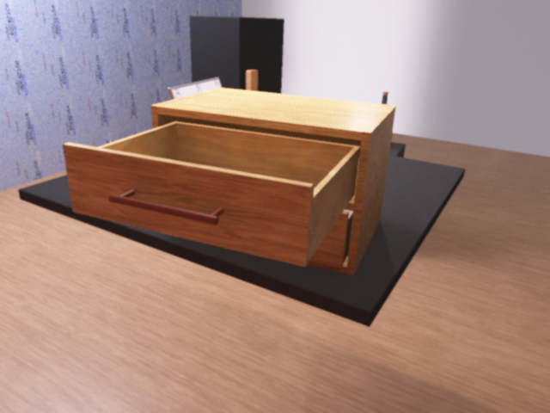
Depth to the point at (237, 80), please.
Answer: It's about 2.50 metres away.
Does the point at (34, 291) sit beyond the 1.2 metres mark from the camera?
Answer: Yes
Along the camera's optical axis, how much farther is the point at (286, 340) than the point at (293, 199)?
Answer: Roughly 1.39 metres.
In the actual world, the point at (345, 261) is how far from the point at (286, 340)?
Answer: I get 1.20 metres.
Give me the depth of the point at (345, 261).
Answer: Roughly 0.82 metres.
When you look at this picture and think about how far things are from the camera, which would you say is nearer, the point at (308, 274) or the point at (531, 295)?
Answer: The point at (308, 274), I think.
How far is it from the point at (308, 274) over to the point at (34, 291)?
Answer: Close to 1.88 metres.
